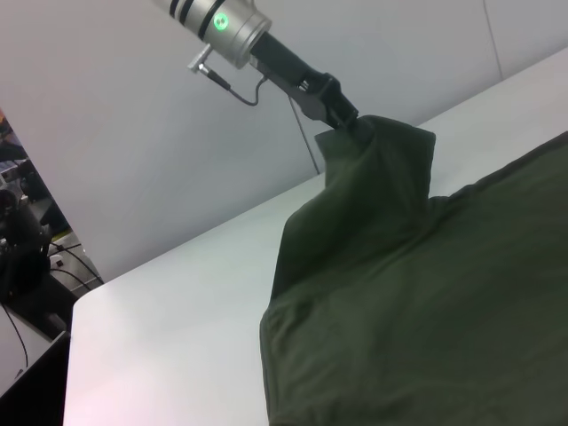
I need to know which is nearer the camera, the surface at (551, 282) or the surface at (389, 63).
the surface at (551, 282)
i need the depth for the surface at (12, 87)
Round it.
76 centimeters
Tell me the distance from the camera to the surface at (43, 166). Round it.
81 centimeters
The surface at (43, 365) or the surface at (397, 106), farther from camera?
the surface at (397, 106)
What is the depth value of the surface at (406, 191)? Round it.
60 centimeters
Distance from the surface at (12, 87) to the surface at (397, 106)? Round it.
61 centimeters
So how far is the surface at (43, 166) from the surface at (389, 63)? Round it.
58 centimeters
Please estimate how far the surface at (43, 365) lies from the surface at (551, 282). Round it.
59 centimeters
